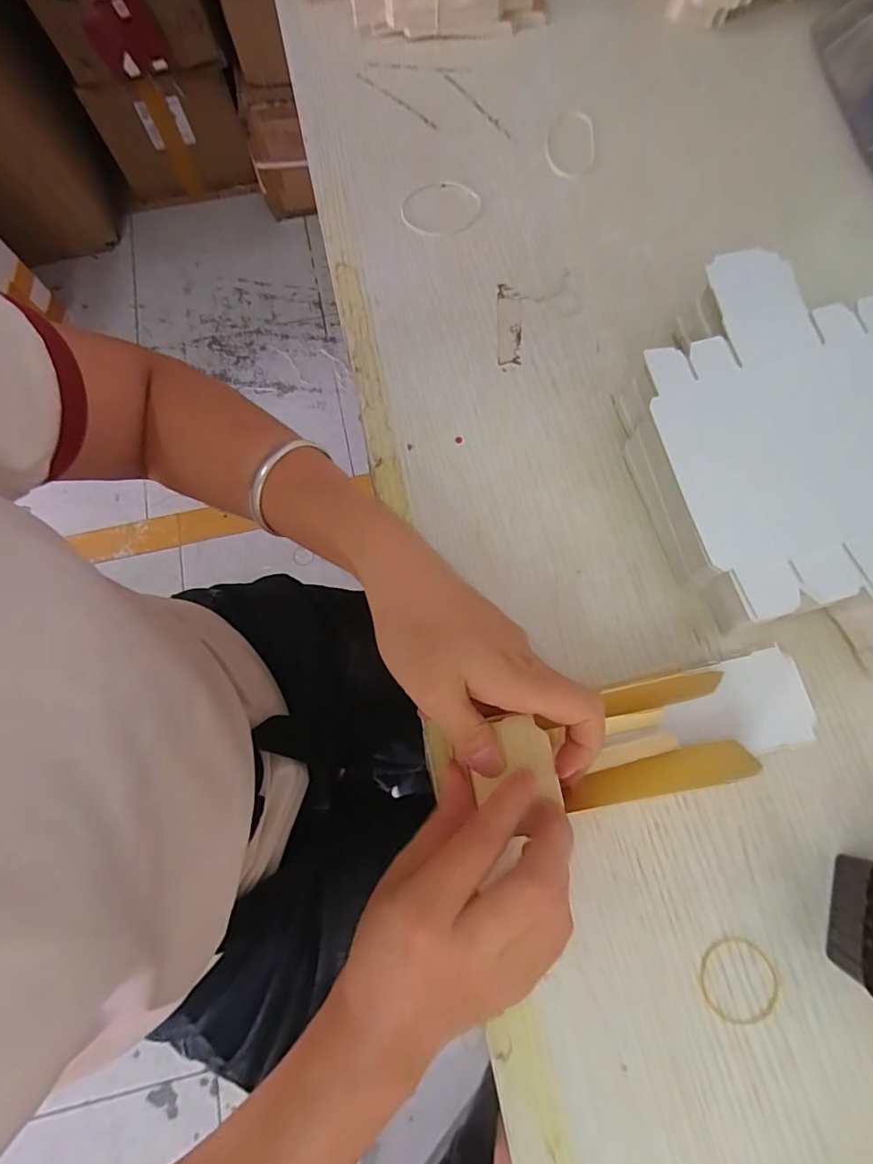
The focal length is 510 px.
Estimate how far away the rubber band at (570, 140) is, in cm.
40.6
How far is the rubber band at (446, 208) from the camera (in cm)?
38.6
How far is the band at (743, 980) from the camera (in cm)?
23.8
